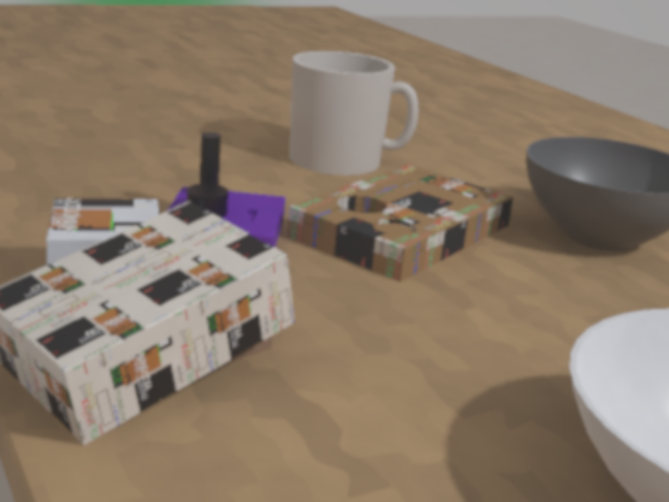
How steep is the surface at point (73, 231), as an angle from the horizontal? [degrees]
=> 2
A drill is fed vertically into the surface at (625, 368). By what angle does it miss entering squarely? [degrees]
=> 58
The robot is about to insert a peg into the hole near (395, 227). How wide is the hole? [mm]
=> 32
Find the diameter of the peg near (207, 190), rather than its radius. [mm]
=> 31
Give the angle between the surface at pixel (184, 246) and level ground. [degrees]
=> 12
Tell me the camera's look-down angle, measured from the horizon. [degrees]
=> 23
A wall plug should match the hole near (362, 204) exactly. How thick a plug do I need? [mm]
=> 38
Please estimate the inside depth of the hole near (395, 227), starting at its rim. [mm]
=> 4
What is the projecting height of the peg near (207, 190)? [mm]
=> 17
